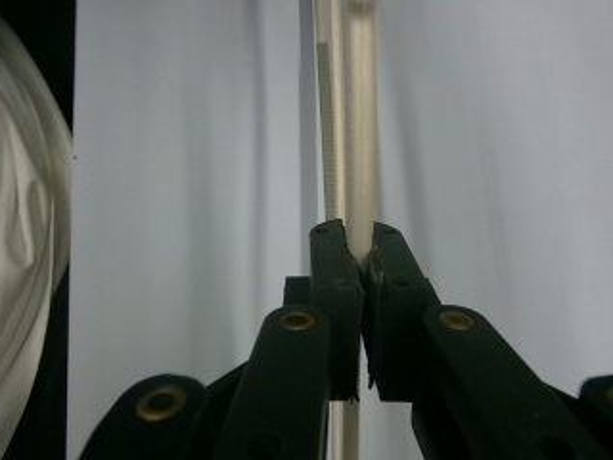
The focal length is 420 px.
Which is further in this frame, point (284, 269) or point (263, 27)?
point (263, 27)

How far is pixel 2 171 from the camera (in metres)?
0.243

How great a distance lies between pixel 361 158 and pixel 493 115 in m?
0.162

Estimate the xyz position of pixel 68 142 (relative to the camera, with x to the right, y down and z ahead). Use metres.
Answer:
(-0.155, -0.057, 0.273)

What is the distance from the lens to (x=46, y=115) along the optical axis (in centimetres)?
27.6

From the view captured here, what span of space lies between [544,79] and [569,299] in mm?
121

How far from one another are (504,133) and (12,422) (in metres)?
0.325

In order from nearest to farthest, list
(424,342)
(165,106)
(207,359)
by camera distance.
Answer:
(424,342) → (207,359) → (165,106)

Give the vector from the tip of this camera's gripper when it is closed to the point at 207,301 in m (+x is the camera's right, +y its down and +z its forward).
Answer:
(-0.060, 0.029, 0.096)

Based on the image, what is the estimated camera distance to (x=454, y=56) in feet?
0.751

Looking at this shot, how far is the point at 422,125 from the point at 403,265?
0.506 feet

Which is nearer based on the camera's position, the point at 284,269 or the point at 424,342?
the point at 424,342

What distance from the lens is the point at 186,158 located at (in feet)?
0.722

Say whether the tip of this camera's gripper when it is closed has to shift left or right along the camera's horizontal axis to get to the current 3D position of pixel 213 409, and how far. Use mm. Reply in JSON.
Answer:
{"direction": "left", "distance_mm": 25}

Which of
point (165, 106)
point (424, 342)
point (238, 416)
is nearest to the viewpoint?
point (238, 416)

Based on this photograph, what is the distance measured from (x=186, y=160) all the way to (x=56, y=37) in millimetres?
172

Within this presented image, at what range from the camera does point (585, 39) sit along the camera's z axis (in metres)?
0.231

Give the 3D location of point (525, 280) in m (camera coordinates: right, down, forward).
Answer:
(0.112, 0.026, 0.209)

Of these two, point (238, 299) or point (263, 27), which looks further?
point (263, 27)

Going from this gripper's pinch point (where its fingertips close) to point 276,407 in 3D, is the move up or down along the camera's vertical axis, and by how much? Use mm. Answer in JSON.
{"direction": "down", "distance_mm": 17}

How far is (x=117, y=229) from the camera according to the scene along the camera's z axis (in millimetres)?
215

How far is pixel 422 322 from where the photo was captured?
7.5cm

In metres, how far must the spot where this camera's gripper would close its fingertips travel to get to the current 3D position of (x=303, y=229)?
0.103

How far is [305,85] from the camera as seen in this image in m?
0.226

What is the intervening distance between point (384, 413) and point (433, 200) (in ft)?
0.357

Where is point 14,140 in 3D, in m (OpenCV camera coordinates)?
(-0.174, -0.053, 0.250)

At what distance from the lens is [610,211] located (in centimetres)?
21.5
